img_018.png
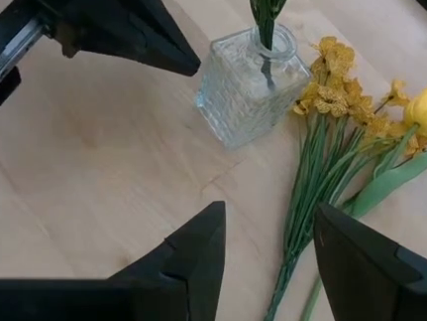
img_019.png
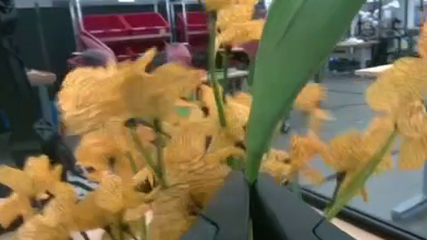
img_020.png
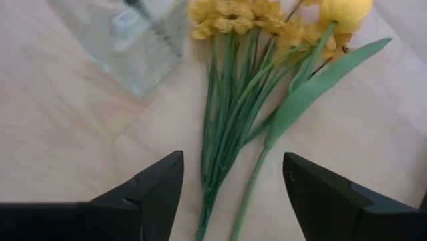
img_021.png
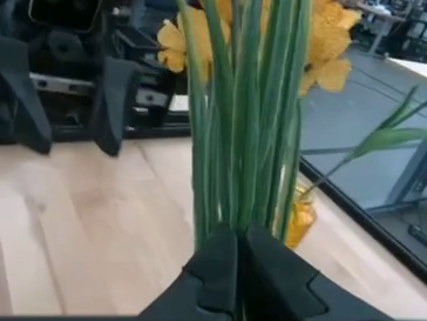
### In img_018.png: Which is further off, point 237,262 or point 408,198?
point 408,198

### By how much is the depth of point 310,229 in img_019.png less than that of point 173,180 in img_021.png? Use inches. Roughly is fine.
21

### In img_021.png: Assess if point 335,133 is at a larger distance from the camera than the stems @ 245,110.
Yes.

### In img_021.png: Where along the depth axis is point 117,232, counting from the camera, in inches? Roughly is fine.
19

